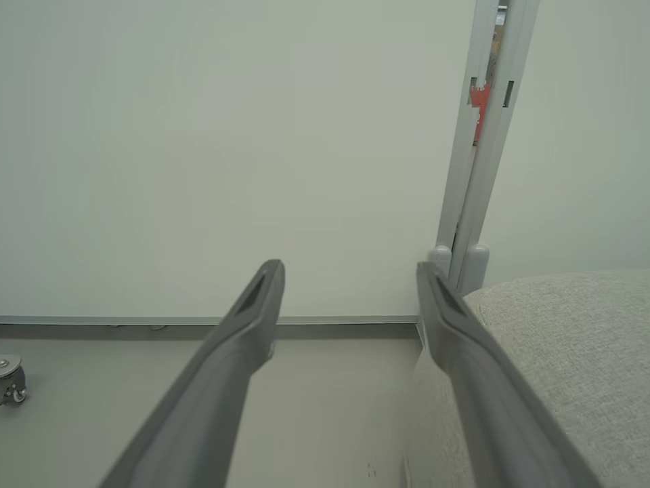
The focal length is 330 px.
Quick one: depth of the grey fabric seat near (616, 352)? Use m. Round it.
=> roughly 0.21 meters
Need the farther of the spot at (485, 348) and the spot at (175, 124) from the camera.
=> the spot at (175, 124)
From where the camera sits, does the spot at (192, 45) lie nearer than the spot at (420, 200)? Yes or no?
=> yes
What's the as-the-crow-flies distance from the spot at (485, 348) to the grey fabric seat near (616, 352)? Use m. Round it.
=> roughly 0.22 meters
What's the camera's distance to the spot at (596, 40)? Use m. Round it.
=> roughly 0.43 meters
In this image, which is closer: the spot at (498, 391) or the spot at (16, 167)?
=> the spot at (498, 391)
